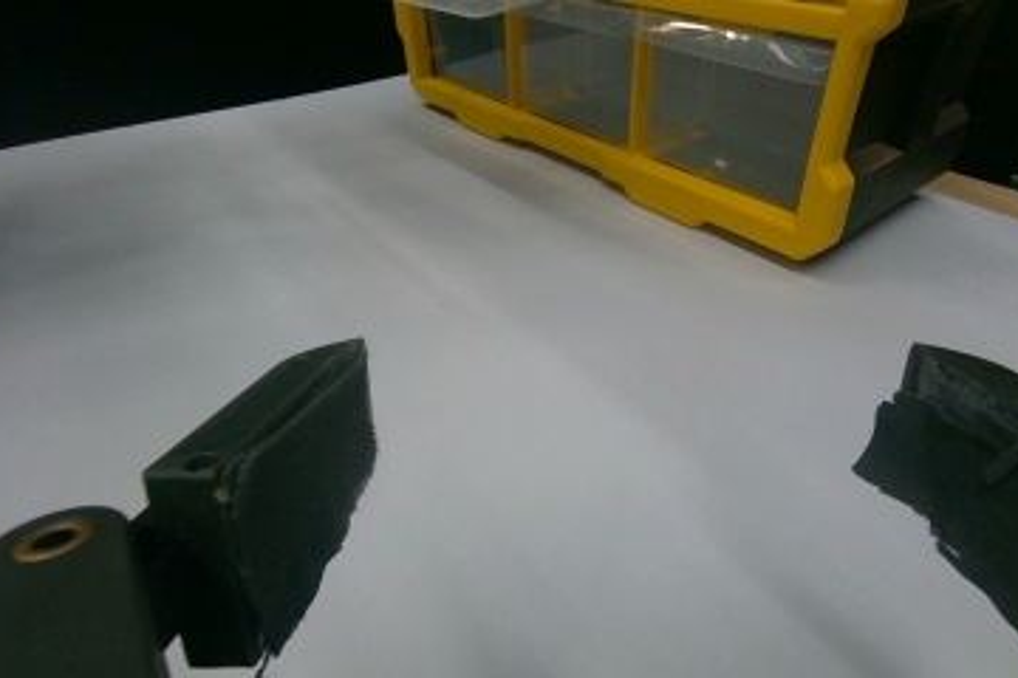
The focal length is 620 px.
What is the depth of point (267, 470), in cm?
6.3
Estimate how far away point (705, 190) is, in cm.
33.6
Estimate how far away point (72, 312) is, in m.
0.303
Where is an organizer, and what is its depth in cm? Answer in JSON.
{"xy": [764, 114], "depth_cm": 29.9}
